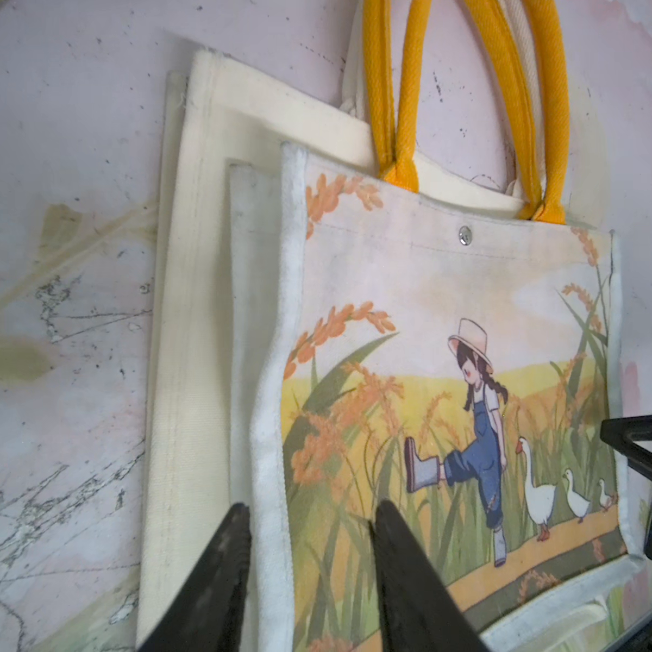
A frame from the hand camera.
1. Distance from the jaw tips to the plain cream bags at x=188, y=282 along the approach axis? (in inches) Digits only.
3.8
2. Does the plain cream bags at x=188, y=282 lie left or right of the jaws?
left
